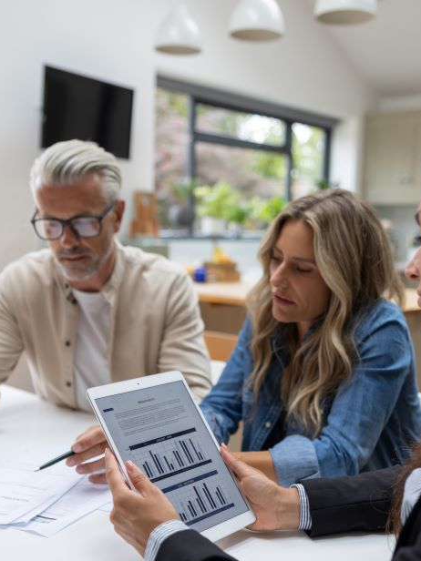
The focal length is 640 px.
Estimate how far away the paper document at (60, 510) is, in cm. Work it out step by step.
Edge pixels: (18, 529), (106, 485)
Real span ≈ 17.1 cm
Span in pixels = √((106 − 18)² + (529 − 485)²) = 98 px
Depth = focal length × real span ÷ span in pixels = 640 × 17.1 ÷ 98 = 111.7 cm
